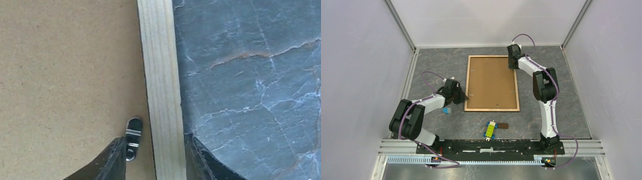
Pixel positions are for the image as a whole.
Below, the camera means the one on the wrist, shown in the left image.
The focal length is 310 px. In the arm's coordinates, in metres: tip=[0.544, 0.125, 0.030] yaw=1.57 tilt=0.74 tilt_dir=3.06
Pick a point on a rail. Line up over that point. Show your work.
Rail: pixel (154, 44)
Spot straight below the gripper: (154, 138)
Gap right in the picture: about 0.000 m
Gap up in the picture: about 0.047 m
Picture right, in the arm's axes = (cos(yaw), sin(yaw)) = (cos(1.57), sin(1.57)) = (0.001, 1.000)
Picture up, in the arm's axes = (-sin(yaw), cos(yaw)) = (-1.000, 0.001)
Move = gap right * picture right + gap up * picture up = 0.000 * (0.001, 1.000) + 0.047 * (-1.000, 0.001) = (-0.047, 0.000) m
Goal = tip + move = (0.544, 0.125) + (-0.047, 0.000) = (0.497, 0.125) m
Distance to move = sqrt((-0.047)^2 + 0.000^2) = 0.047 m
Lined up before the move (within 0.02 m)? 0.047 >= 0.02, so no
